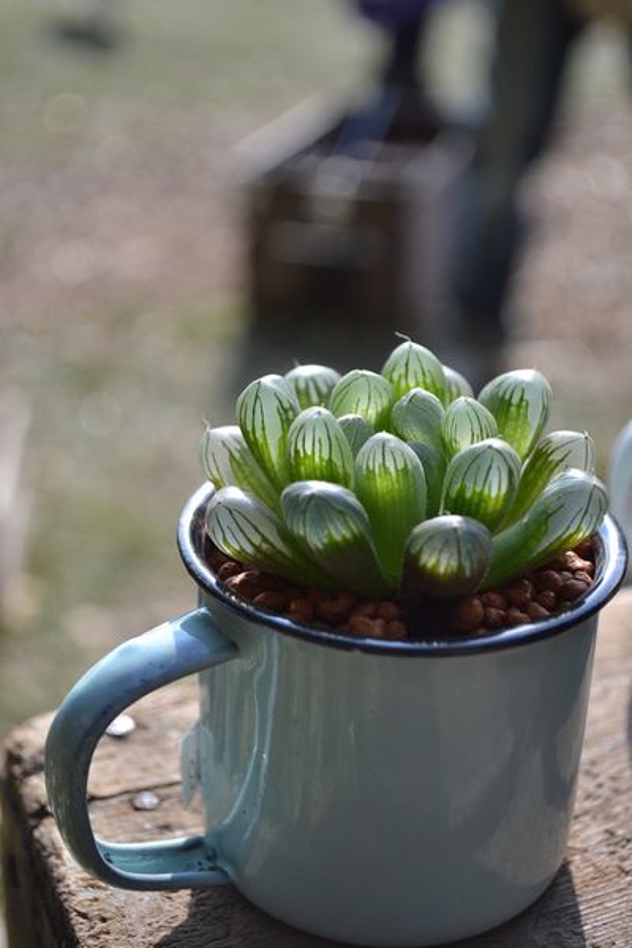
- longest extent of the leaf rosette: 76 millimetres.
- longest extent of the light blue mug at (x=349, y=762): 102 millimetres.
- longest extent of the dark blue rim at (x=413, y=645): 79 millimetres.
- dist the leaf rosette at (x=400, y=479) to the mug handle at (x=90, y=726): 74 millimetres.
